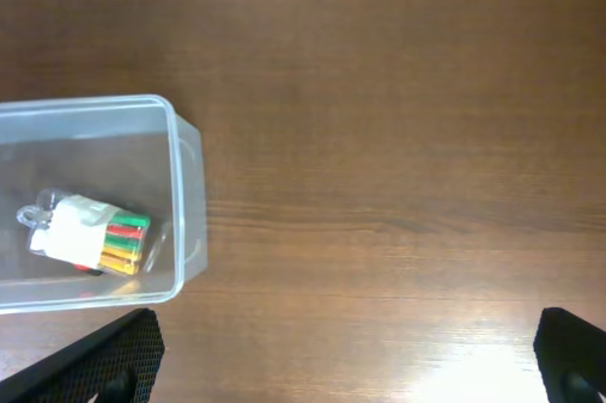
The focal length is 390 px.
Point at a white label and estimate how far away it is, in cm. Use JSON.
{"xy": [71, 242], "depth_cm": 38.9}
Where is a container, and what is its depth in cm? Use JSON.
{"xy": [108, 147], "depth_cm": 44.7}
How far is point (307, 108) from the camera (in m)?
0.448
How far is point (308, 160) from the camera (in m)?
0.444
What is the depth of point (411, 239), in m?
0.438
